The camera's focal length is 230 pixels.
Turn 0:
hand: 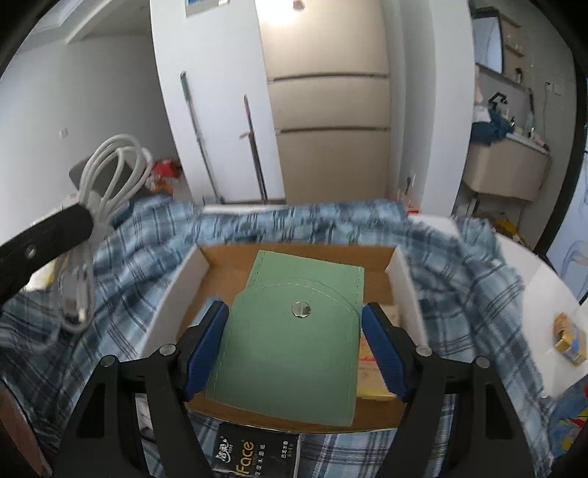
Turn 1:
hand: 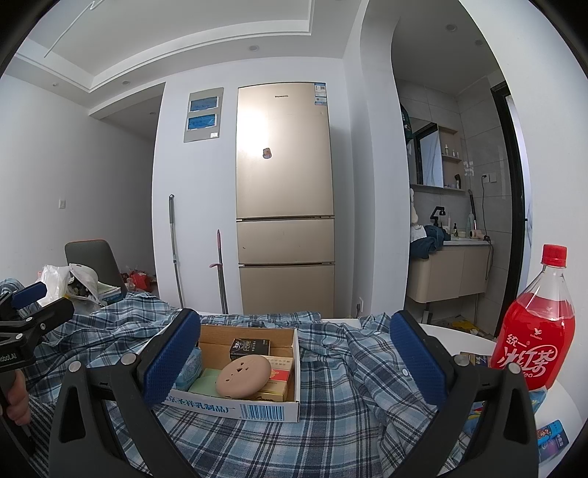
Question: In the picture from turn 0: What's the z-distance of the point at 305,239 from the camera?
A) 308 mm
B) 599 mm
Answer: A

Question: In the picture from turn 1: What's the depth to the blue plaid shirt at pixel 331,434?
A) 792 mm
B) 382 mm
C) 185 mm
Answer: C

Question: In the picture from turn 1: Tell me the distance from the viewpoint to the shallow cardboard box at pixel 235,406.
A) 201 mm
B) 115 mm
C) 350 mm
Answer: A

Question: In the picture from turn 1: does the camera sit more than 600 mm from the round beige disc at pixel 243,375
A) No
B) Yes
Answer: A

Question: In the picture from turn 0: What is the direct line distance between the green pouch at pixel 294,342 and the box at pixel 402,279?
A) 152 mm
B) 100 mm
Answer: A

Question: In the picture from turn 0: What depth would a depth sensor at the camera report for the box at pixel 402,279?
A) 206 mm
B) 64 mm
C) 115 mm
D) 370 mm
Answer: A

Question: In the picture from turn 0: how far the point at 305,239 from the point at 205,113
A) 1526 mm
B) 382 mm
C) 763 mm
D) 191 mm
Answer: A

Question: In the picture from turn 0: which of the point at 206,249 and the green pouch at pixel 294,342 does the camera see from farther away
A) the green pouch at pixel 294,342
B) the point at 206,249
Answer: B

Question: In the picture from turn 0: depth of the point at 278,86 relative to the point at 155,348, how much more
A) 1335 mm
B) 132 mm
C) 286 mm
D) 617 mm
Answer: D

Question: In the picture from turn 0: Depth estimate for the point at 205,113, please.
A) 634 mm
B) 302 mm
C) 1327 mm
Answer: C

